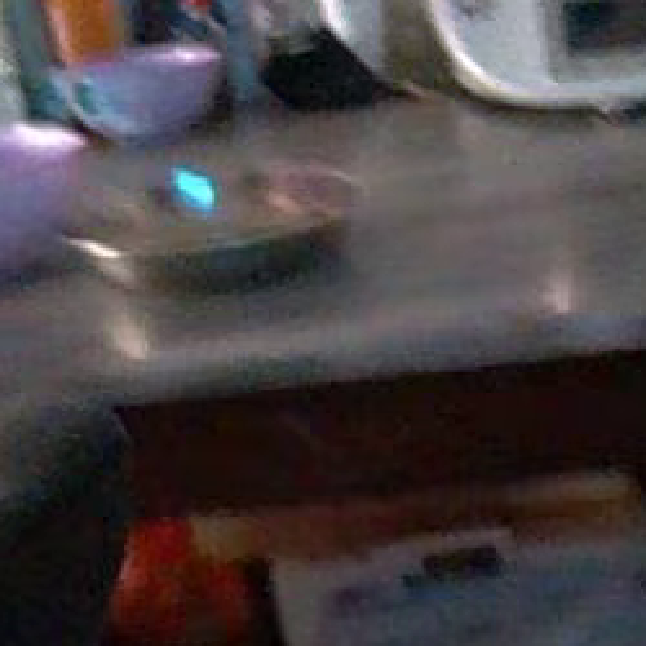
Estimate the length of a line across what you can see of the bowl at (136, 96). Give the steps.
Actual span ≈ 12.7 cm
Opposite edges: (75, 114), (221, 73)
Span in pixels = √((221 − 75)² + (114 − 73)²) = 152 px
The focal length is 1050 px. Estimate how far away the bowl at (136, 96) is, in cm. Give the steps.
Depth = focal length × actual span / span in pixels = 1050 × 12.7 / 152 = 87.7 cm
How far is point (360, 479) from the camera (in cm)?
45.9
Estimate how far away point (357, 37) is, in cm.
94.1
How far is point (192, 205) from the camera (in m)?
0.56
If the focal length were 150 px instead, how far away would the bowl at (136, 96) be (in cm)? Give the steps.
Depth = focal length × actual span / span in pixels = 150 × 12.7 / 152 = 12.5 cm
